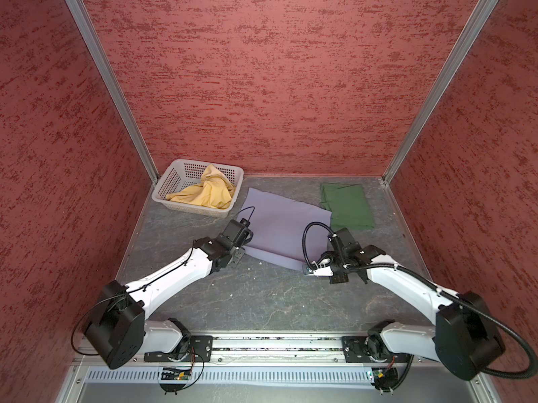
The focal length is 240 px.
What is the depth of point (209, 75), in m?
0.886
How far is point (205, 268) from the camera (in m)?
0.563
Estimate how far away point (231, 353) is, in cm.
76.0
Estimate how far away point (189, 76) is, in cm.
88.7
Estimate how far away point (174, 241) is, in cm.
99.8
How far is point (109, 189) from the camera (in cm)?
90.4
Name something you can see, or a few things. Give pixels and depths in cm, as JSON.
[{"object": "yellow skirt", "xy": [215, 190], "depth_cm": 98.9}, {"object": "white plastic laundry basket", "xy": [209, 188], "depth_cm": 98.6}]
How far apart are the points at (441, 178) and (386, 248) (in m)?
0.336
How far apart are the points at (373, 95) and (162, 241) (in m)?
1.025
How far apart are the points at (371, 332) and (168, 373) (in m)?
0.610
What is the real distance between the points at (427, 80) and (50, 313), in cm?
143.2
